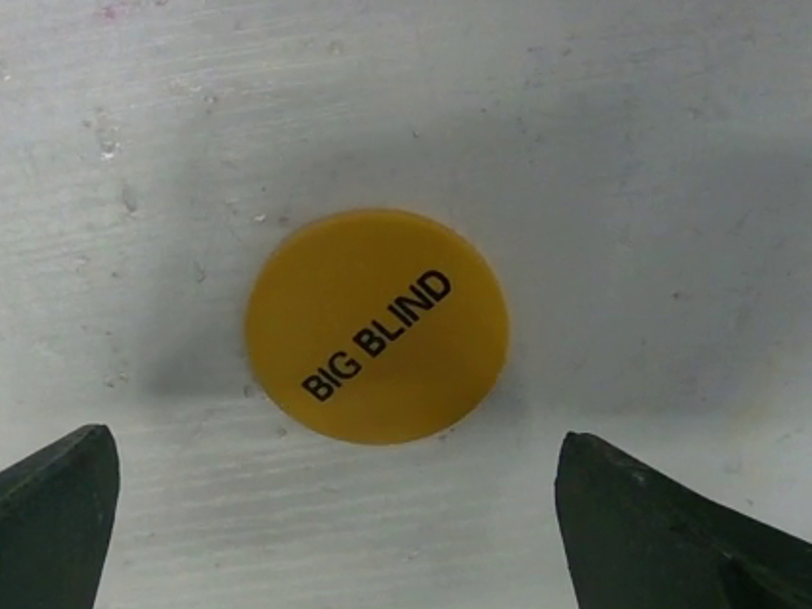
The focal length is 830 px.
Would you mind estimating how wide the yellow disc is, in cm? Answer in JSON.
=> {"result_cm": 4.7}
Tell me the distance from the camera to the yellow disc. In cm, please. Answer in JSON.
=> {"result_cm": 15.0}
